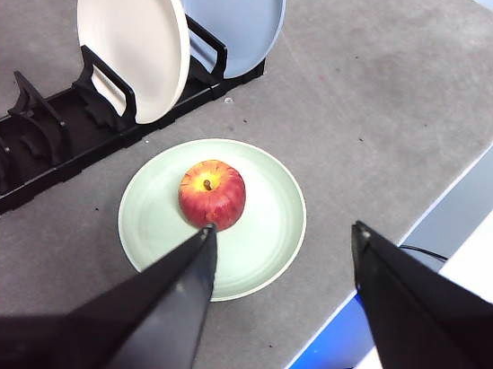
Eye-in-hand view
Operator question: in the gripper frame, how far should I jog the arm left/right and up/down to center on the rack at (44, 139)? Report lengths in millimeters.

Left: 280 mm, down: 80 mm

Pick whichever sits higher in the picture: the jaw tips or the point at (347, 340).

The jaw tips

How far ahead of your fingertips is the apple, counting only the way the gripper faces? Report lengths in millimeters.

Roughly 264 mm

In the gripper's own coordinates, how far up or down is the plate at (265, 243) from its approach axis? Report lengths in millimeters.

Down: 179 mm

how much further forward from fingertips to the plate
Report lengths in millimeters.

Roughly 273 mm

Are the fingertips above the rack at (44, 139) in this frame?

No

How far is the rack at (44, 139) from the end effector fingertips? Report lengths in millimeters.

Roughly 446 mm

